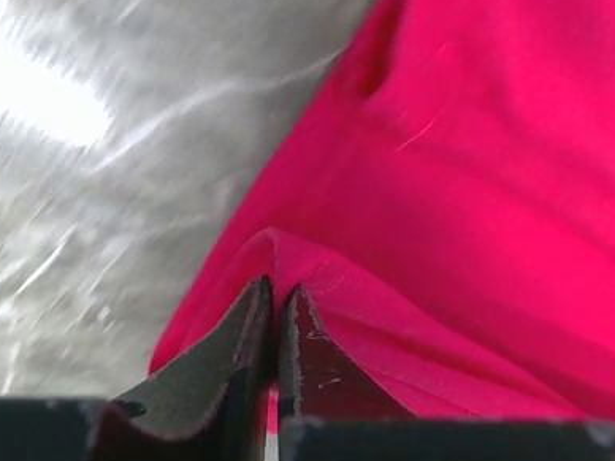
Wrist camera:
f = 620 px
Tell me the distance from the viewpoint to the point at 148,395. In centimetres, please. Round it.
8

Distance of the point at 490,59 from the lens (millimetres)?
157

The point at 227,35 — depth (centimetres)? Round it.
15

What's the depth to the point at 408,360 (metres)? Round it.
0.20

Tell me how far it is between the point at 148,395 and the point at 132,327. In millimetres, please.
109

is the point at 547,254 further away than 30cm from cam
no

